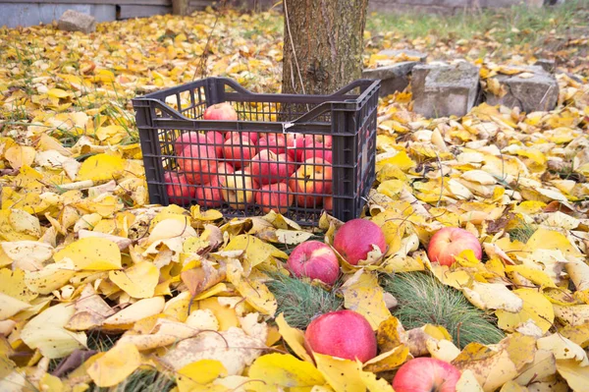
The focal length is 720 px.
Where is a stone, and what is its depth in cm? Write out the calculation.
Location: (527, 90)
Edges: (486, 93), (558, 88)
Apparent size = sqrt((558 - 486)**2 + (93 - 88)**2) = 72 px
Actual size ~ 18.4 cm
Distance from the camera = focal length * actual size / apparent size = 720 * 18.4 / 72 = 184.0 cm
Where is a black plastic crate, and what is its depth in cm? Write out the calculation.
Location: (278, 131)
Edges: (142, 144), (374, 154)
Apparent size = sqrt((374 - 142)**2 + (154 - 144)**2) = 232 px
Actual size ~ 36.6 cm
Distance from the camera = focal length * actual size / apparent size = 720 * 36.6 / 232 = 113.6 cm
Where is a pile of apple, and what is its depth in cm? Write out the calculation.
Location: (251, 167)
Edges: (167, 173), (330, 173)
Apparent size = 330 - 167 = 163 px
Actual size ~ 25.8 cm
Distance from the camera = focal length * actual size / apparent size = 720 * 25.8 / 163 = 114.0 cm
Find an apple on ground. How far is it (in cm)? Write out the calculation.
Location: (342, 336)
Edges: (306, 329), (375, 342)
Apparent size = sqrt((375 - 306)**2 + (342 - 329)**2) = 70 px
Actual size ~ 8.1 cm
Distance from the camera = focal length * actual size / apparent size = 720 * 8.1 / 70 = 83.3 cm
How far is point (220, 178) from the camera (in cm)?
115.0
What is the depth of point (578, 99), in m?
1.85
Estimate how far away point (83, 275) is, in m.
0.93
